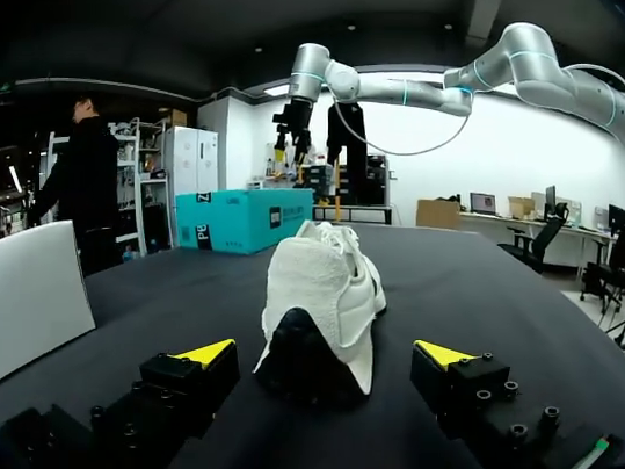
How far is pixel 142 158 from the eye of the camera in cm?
258.9

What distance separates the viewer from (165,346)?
0.204 m

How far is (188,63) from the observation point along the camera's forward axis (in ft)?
8.310

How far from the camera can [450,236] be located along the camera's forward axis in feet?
2.636

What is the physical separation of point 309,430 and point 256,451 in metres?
0.038

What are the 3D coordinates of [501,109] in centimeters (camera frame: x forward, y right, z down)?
(231.1, 256.6, -181.2)

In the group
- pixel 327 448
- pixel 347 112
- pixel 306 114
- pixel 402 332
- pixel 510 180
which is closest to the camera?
pixel 327 448

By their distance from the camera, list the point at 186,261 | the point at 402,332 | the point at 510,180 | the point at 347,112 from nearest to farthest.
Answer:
the point at 402,332
the point at 186,261
the point at 347,112
the point at 510,180

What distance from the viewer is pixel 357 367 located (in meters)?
0.150

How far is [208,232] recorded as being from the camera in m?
0.615

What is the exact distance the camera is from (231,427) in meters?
0.120

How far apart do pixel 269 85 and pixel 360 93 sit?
3314 mm

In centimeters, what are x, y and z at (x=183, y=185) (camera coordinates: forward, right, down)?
(290.9, -171.8, -67.8)

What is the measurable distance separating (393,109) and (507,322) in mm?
3402

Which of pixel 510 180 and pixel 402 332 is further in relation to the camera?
pixel 510 180

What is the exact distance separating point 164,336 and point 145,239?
2.987 m

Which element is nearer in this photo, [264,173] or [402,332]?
[402,332]

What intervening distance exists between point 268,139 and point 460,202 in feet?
10.147

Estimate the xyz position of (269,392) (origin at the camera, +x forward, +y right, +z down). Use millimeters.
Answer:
(157, -35, 120)

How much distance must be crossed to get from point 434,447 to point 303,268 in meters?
0.145

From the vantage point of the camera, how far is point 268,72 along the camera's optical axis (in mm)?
3150

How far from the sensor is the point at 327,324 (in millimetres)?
136
